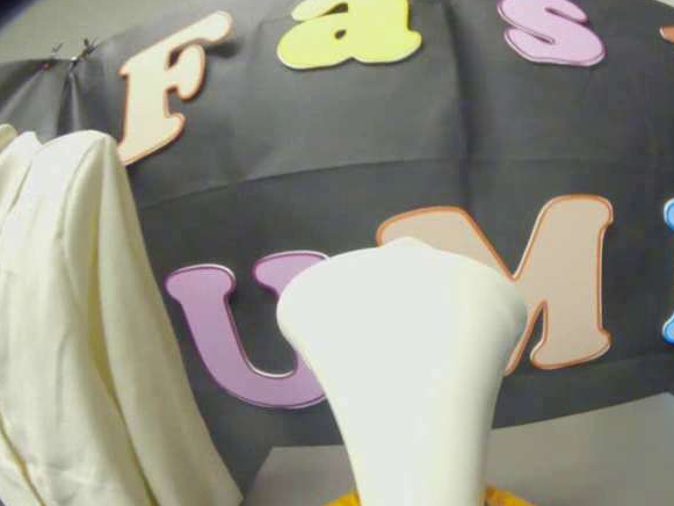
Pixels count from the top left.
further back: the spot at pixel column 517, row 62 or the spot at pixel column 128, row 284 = The spot at pixel column 517, row 62.
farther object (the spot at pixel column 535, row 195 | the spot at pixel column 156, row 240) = The spot at pixel column 156, row 240.
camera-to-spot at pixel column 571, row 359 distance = 46.6 centimeters.
